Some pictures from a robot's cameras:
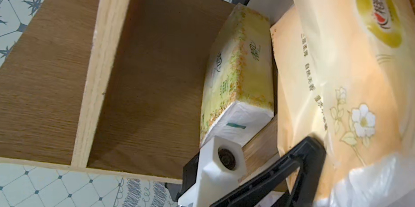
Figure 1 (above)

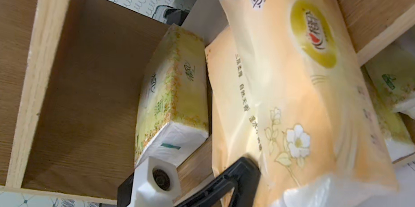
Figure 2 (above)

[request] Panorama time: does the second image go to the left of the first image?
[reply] no
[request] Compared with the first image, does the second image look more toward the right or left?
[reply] right
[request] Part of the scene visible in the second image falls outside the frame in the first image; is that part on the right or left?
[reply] right
